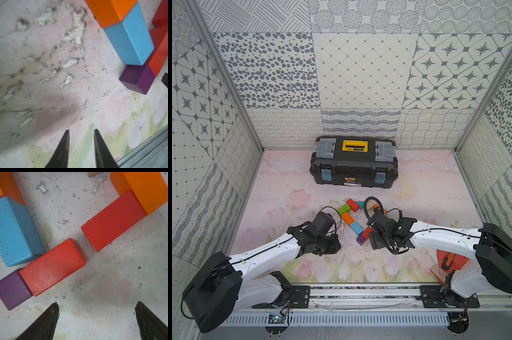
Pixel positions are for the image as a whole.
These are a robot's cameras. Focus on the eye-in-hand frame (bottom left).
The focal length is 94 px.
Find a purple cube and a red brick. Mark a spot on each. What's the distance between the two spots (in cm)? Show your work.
Purple cube: pixel (12, 289), depth ≈ 9.5 cm
Red brick: pixel (53, 266), depth ≈ 9.3 cm
Offset across the image ≈ 4.7 cm
Depth offset = 9.5 - 9.3 = 0.2 cm
Total distance = √(offset across the image² + depth offset²) = √(4.7² + 0.2²) = 4.7 cm
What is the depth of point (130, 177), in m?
0.087
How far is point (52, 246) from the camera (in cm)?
12.0
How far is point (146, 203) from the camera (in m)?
0.089
